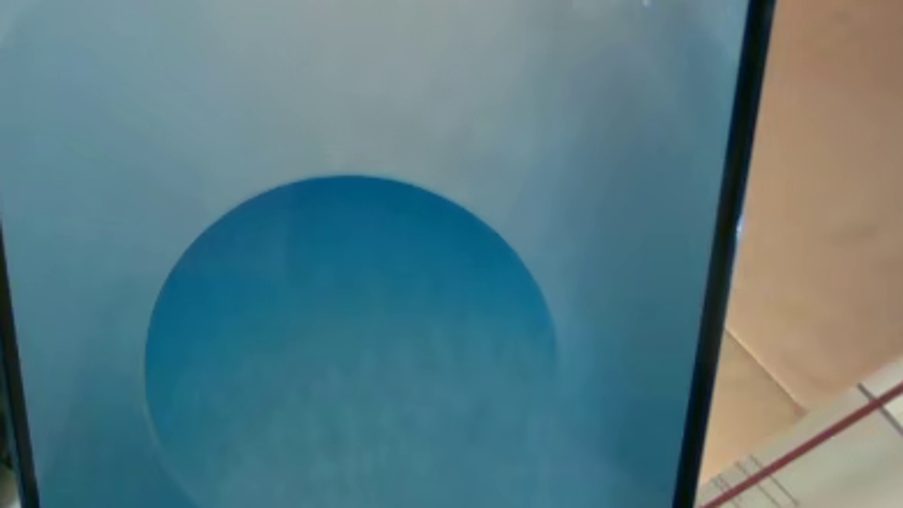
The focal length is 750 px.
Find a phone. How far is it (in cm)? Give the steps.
Position in the image: (359, 137)
Opposite edges: (1, 334), (721, 334)
Size in pixels = 721 - 1 = 720 px
Physical size ≈ 7.3 cm
Distance from the camera = focal length * physical size / size in pixels = 750 * 7.3 / 720 = 7.6 cm
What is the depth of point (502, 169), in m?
0.070
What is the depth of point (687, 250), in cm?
7.2
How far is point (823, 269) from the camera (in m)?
0.786
